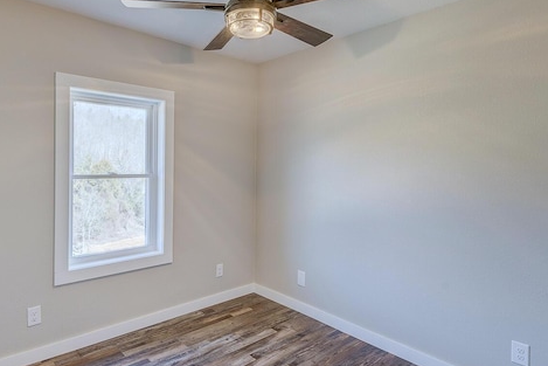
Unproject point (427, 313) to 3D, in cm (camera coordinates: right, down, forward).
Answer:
(105, 90, 256)

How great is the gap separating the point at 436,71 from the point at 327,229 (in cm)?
148

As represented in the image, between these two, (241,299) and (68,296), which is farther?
(241,299)

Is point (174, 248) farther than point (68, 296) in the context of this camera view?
Yes

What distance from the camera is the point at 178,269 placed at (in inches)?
122

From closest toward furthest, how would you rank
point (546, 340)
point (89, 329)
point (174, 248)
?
point (546, 340) → point (89, 329) → point (174, 248)

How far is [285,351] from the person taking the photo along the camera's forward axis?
2.64 m

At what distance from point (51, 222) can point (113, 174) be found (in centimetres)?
59

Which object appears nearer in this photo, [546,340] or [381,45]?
[546,340]

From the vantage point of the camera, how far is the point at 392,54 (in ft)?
8.70

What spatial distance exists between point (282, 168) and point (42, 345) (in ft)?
7.88

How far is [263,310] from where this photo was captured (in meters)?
3.32

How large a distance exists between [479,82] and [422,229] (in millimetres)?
1026

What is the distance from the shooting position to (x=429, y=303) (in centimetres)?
254

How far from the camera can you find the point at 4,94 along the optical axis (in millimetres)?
2050

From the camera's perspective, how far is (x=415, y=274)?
8.54 ft

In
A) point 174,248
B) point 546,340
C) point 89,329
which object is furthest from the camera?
point 174,248

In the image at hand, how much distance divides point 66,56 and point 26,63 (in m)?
0.27

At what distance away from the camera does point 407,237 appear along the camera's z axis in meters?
2.63

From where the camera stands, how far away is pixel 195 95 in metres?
3.13

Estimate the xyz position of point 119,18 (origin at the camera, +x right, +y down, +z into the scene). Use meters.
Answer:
(-1.15, -1.22, 2.42)

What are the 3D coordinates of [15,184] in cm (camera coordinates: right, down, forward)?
(-170, 1, 212)

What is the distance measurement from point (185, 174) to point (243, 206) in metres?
0.78
